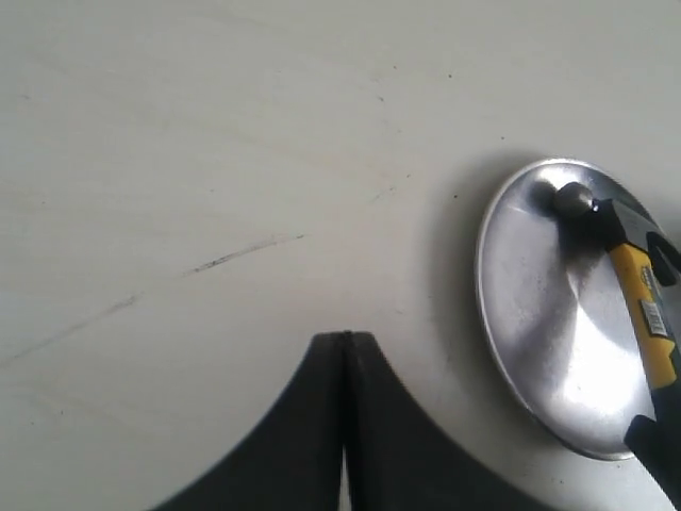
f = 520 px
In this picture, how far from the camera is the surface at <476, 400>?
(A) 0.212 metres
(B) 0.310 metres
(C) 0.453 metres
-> (B) 0.310 metres
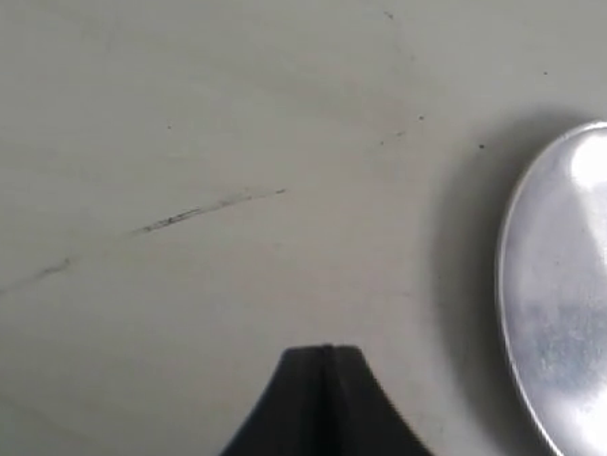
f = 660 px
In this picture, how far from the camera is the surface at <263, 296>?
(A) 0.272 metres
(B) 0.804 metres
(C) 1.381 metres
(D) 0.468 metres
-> (A) 0.272 metres
